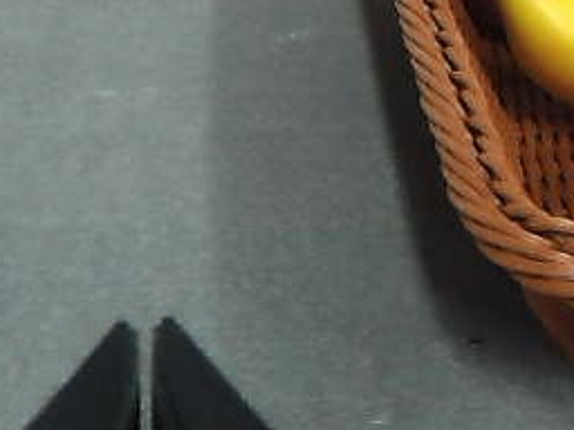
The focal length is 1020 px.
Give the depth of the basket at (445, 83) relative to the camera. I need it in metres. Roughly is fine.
0.26 m

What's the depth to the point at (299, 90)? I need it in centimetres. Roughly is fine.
37 cm

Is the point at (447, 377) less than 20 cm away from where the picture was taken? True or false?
false

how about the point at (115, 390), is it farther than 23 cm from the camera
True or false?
false

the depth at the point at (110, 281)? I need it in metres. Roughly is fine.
0.29 m

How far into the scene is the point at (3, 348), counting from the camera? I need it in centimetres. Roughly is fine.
27 cm

